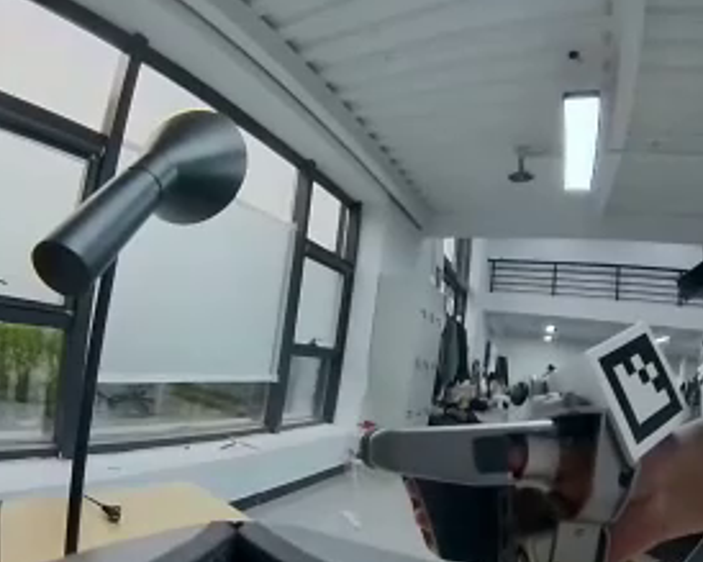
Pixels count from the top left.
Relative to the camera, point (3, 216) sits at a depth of 45 in.
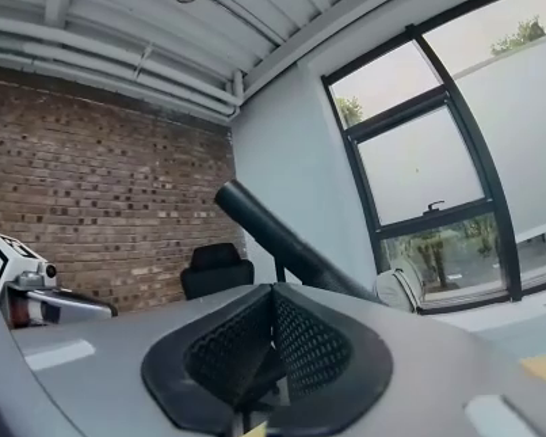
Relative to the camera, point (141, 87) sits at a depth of 50 in.
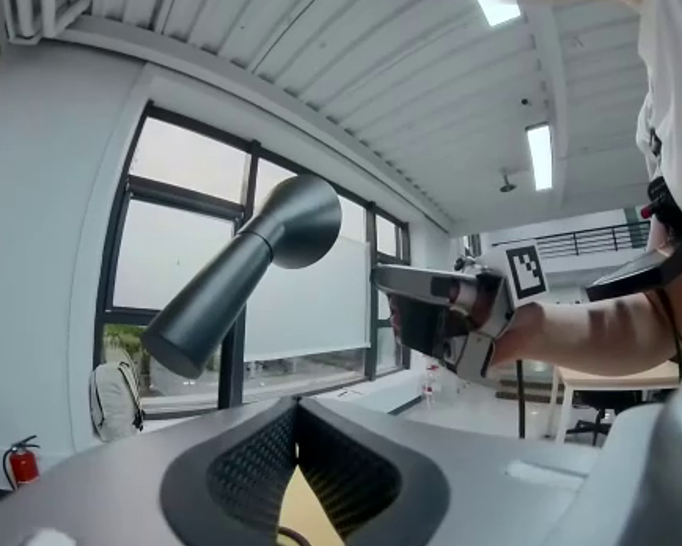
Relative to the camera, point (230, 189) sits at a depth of 66 in.
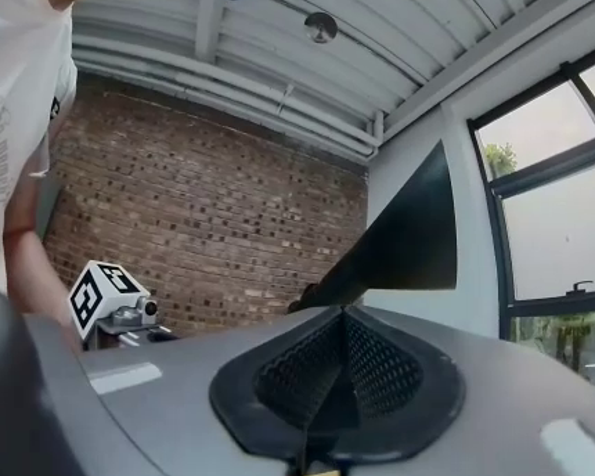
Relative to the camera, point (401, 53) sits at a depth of 43 in.
